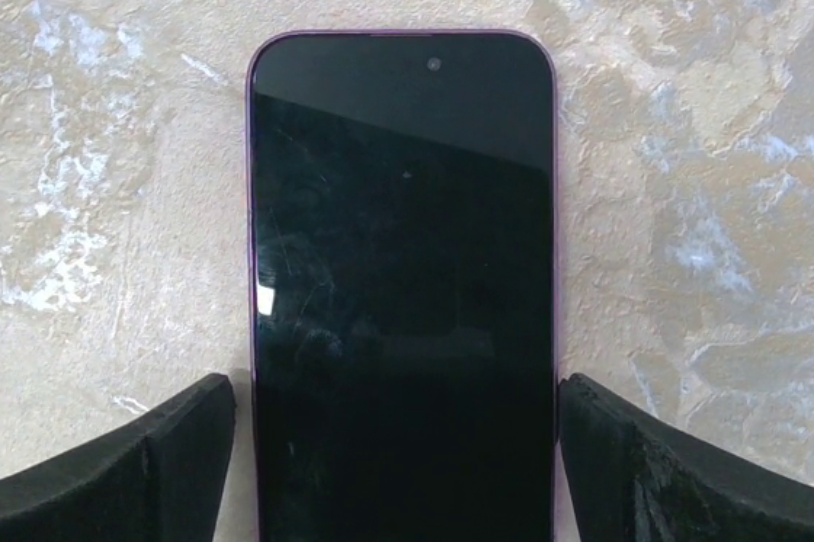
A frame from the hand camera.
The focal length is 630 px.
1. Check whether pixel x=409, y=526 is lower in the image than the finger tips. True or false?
True.
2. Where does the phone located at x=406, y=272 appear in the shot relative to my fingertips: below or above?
Above.
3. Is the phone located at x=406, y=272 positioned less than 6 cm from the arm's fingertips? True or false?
True.
